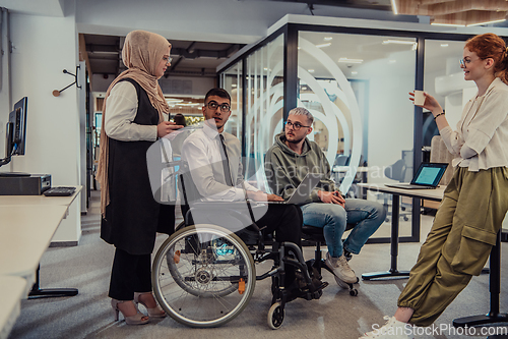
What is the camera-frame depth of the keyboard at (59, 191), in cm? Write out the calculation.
Opposite edges: (43, 191), (75, 191)
True size across the view ≈ 16.7 cm
Size in pixels = 75 − 43 = 32 px
Focal length ≈ 400 px
Distance from the camera = focal length × true size ÷ size in pixels = 400 × 16.7 ÷ 32 = 208.8 cm
